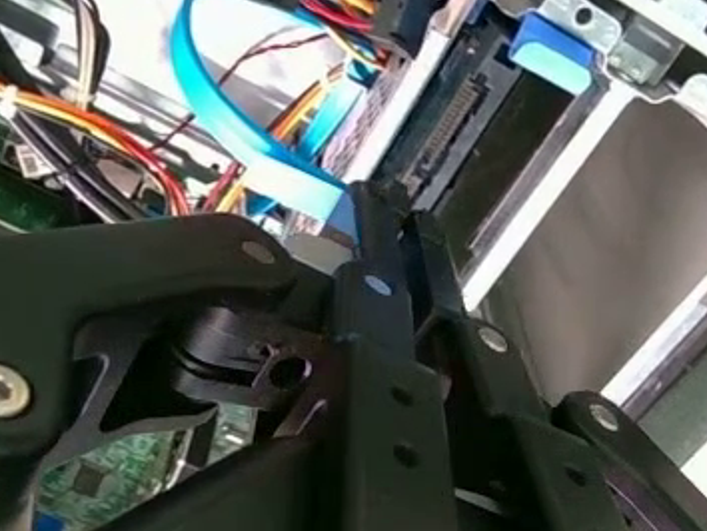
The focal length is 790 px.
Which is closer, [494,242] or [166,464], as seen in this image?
[494,242]

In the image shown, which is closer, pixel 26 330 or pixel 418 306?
pixel 26 330

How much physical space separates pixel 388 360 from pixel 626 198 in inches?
7.79

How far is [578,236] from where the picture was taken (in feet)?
0.967

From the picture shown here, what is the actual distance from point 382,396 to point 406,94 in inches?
4.05

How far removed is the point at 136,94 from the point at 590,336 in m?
0.205

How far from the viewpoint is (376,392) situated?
0.091m

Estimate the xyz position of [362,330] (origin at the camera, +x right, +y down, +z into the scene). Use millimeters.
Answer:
(1, 9, 106)

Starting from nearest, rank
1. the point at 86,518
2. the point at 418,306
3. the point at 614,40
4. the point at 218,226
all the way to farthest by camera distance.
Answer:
1. the point at 218,226
2. the point at 418,306
3. the point at 614,40
4. the point at 86,518

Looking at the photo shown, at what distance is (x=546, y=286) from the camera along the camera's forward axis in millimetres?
302

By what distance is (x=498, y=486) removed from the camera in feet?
0.328

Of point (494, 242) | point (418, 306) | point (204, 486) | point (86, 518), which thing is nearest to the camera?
point (204, 486)

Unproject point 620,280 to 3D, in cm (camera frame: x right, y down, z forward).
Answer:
(8.5, 0.5, 25.4)

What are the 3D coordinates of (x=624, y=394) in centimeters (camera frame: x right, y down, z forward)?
(6.5, 3.1, 19.2)

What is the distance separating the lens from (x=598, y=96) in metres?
0.172

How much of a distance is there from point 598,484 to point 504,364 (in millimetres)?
31

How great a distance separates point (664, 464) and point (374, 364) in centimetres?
4.8

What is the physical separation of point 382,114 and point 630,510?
0.345 ft

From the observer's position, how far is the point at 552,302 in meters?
0.292

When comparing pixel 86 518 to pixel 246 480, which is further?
pixel 86 518

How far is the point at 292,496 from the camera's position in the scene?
0.081 metres

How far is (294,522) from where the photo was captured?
0.255 ft

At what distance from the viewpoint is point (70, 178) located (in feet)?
0.858
